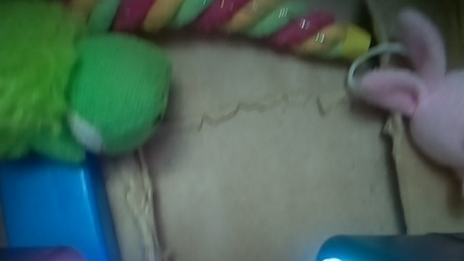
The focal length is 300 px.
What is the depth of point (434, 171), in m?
0.124
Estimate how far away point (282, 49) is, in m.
0.128
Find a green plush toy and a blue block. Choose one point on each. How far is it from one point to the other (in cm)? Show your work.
Green plush toy: pixel (27, 83), depth: about 7.1 cm
Blue block: pixel (54, 202), depth: about 9.5 cm
Gap across the image: about 3.2 cm
Depth gap = 9.5 - 7.1 = 2.4 cm
Total distance = sqrt(gap across the image^2 + depth gap^2) = sqrt(3.2^2 + 2.4^2) = 4.0 cm
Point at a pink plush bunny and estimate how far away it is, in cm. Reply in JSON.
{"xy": [450, 108], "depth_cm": 10.5}
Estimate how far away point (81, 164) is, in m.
0.097
